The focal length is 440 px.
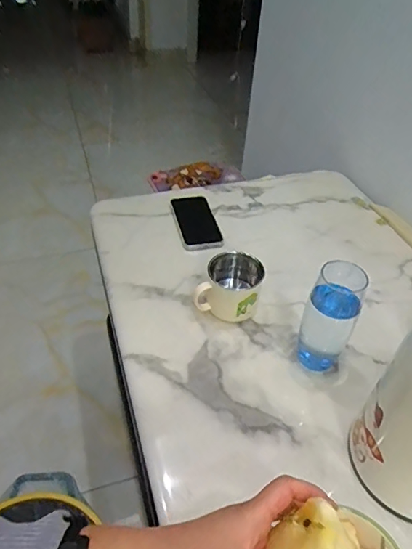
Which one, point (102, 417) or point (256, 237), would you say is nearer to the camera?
point (256, 237)

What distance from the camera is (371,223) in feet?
2.819

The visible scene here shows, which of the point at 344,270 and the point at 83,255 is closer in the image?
the point at 344,270

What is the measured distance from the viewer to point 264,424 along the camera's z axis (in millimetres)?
538

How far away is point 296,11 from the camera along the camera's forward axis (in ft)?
4.134

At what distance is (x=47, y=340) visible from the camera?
119.3 centimetres

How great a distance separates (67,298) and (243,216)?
69.4 cm

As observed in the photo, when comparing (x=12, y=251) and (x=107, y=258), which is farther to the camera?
(x=12, y=251)

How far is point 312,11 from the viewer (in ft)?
4.100

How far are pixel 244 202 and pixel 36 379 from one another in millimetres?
692

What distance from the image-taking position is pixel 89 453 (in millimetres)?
964

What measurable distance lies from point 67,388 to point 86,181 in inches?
39.78

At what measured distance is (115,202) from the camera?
0.873m

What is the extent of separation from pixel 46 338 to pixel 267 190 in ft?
2.376

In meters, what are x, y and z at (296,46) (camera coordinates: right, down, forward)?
(0.278, -0.696, 1.315)

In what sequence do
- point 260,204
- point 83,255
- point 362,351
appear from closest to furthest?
point 362,351, point 260,204, point 83,255

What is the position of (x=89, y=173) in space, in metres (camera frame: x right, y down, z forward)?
(-0.498, -0.429, 1.850)

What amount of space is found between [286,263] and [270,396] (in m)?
0.270

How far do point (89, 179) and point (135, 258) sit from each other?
1.196 metres

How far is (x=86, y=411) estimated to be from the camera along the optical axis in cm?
104.1

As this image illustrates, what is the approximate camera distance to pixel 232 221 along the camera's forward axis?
85.3cm

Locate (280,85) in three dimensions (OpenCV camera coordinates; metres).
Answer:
(0.239, -0.609, 1.387)

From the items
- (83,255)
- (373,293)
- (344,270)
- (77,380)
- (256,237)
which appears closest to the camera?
(344,270)
